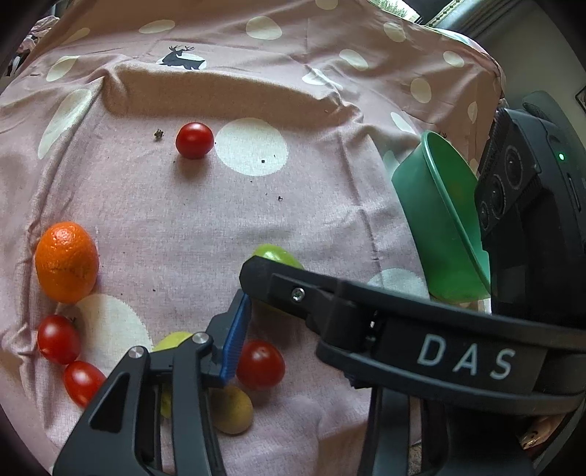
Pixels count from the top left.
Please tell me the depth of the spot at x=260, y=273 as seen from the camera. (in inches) 3.8 in
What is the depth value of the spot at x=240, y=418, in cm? 8.1 cm
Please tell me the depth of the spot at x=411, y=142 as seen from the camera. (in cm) 30.5 cm
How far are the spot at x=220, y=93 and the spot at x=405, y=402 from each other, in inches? 9.6 in
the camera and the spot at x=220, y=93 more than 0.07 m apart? yes
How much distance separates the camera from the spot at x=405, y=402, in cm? 5.3 cm
